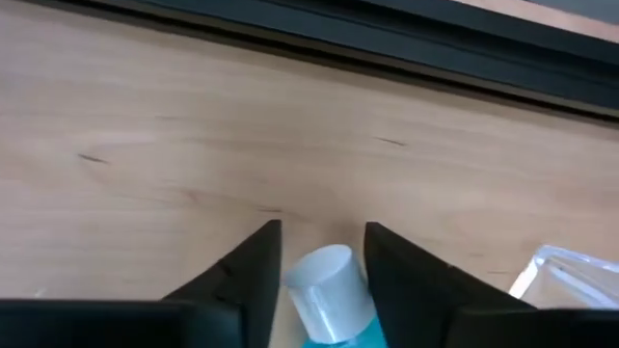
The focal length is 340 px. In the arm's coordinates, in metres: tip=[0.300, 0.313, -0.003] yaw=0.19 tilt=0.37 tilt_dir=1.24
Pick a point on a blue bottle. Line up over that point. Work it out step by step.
Blue bottle: at (325, 283)
Spot straight below the gripper: (321, 235)
Error right in the image ≈ -0.003 m
Error up in the image ≈ -0.011 m
Image right, in the arm's axes = (cos(yaw), sin(yaw)) = (cos(0.19), sin(0.19)) = (0.982, 0.189)
Image up, in the arm's axes = (-sin(yaw), cos(yaw)) = (-0.189, 0.982)
Move = error right * image right + error up * image up = -0.003 * (0.982, 0.189) + (-0.011) * (-0.189, 0.982) = (-0.001, -0.011) m
New position = tip + move = (0.300, 0.313) + (-0.001, -0.011) = (0.299, 0.302) m
Distance to move = sqrt((-0.001)^2 + (-0.011)^2) = 0.011 m
Lined up already (within 0.02 m)? 0.011 < 0.02, so yes
